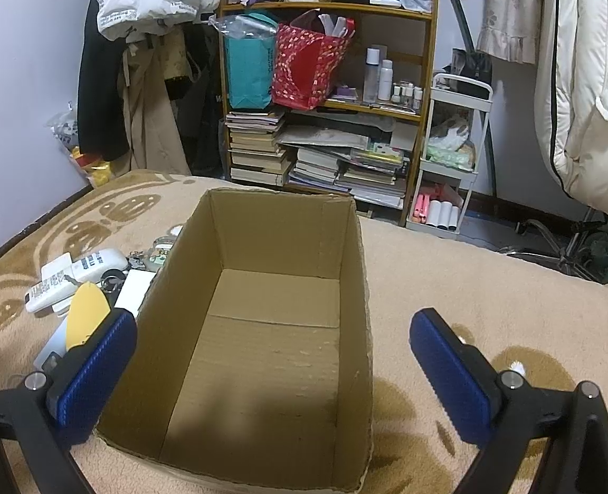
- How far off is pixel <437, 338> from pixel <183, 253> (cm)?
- 21.6 cm
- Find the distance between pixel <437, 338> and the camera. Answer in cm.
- 8.8 cm
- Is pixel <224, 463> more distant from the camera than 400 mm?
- no
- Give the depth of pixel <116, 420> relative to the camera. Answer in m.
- 0.156 m
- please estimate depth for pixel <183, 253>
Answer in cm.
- 25.3 cm
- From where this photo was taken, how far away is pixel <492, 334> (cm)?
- 31.5 cm
